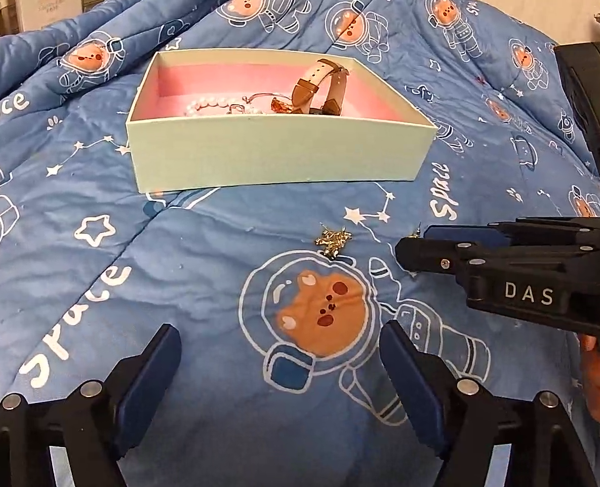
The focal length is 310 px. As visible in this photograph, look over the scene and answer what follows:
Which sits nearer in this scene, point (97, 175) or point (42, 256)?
point (42, 256)

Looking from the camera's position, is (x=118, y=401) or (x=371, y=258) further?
(x=371, y=258)

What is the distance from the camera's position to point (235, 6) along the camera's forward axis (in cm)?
28.5

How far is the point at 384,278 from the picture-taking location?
159 mm

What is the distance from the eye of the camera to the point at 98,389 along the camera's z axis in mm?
64

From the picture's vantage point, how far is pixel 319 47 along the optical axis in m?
0.348

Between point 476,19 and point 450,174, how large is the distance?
434 mm

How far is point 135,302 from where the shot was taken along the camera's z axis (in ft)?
0.398

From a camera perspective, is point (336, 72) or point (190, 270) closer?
point (190, 270)

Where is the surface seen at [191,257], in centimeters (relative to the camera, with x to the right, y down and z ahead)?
(-5.2, 0.7, 14.4)

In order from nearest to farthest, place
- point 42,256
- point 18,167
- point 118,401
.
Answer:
point 118,401 < point 42,256 < point 18,167

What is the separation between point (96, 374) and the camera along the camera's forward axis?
93mm

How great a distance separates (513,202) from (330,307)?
9.02 inches

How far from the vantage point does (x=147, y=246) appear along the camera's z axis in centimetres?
14.3

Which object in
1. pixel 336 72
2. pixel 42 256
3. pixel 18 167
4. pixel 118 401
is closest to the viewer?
pixel 118 401

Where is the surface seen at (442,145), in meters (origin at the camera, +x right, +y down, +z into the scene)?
(0.144, -0.097, 0.278)

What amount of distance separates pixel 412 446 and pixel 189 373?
0.306 feet

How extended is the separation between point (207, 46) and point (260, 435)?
1.237 feet

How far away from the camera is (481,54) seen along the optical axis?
39.7cm

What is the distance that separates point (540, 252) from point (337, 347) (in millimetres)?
92

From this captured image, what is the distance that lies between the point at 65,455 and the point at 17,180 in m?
0.175

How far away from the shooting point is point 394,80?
38.4cm

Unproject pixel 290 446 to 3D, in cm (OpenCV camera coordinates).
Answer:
(-0.2, 7.3, 9.4)
